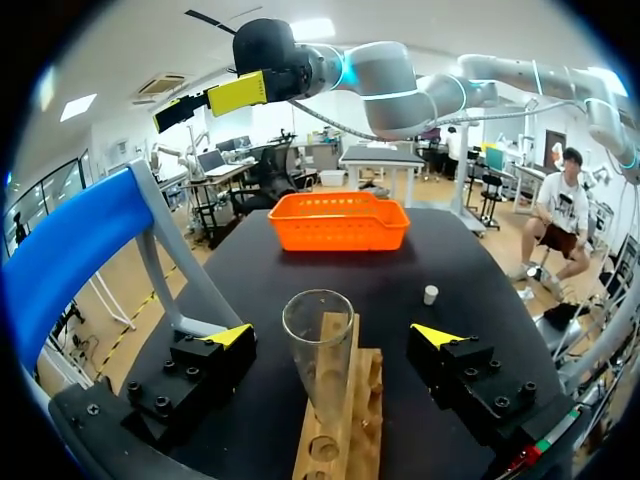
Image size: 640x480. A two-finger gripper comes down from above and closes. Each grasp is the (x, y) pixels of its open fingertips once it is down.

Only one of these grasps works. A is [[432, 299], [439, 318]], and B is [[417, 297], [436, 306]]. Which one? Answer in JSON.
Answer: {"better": "B", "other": "finger_hits_object"}

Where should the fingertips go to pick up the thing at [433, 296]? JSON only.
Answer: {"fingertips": [[417, 295], [440, 303]]}

